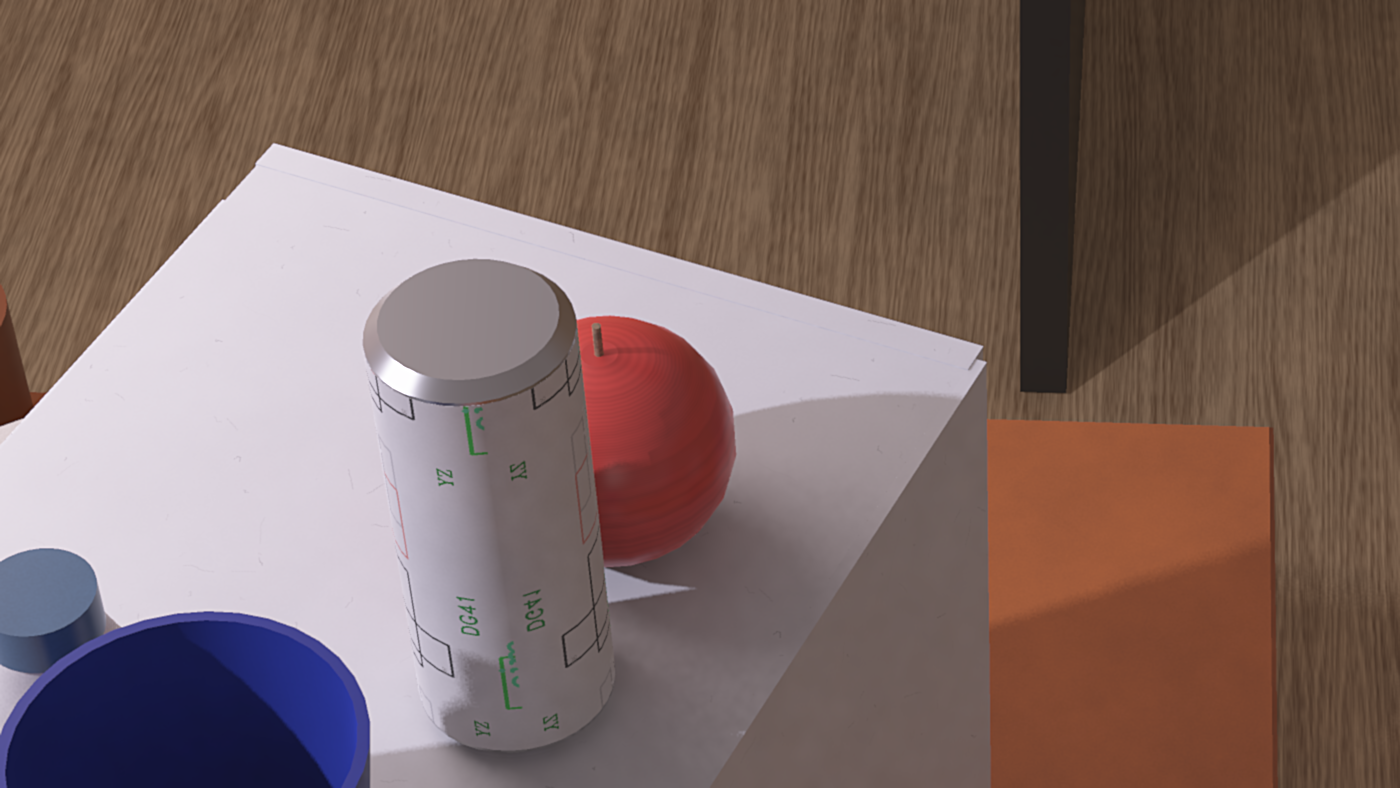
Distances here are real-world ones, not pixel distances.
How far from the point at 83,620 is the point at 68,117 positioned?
221.0cm

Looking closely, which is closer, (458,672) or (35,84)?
(458,672)

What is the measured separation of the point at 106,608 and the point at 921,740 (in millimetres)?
257

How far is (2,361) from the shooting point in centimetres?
150.5

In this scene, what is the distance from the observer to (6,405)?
1.516 meters

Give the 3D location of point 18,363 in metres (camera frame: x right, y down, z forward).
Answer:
(-0.281, -0.013, 1.523)

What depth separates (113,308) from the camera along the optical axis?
286.8 cm

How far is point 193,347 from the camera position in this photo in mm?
1108

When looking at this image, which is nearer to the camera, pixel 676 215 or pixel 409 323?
pixel 409 323

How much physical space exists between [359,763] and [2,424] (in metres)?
0.718

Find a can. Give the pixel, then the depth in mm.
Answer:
(492, 502), 912 mm

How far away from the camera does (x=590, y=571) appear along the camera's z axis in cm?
95.1

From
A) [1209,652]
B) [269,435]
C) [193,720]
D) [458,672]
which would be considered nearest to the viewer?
[193,720]

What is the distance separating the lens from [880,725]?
1.085 m

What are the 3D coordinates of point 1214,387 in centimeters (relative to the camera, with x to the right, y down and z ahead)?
(38.0, -0.5, 272.7)

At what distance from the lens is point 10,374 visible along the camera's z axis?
151.4 cm

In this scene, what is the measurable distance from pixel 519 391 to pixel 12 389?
26.39 inches

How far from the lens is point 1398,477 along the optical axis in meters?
2.646
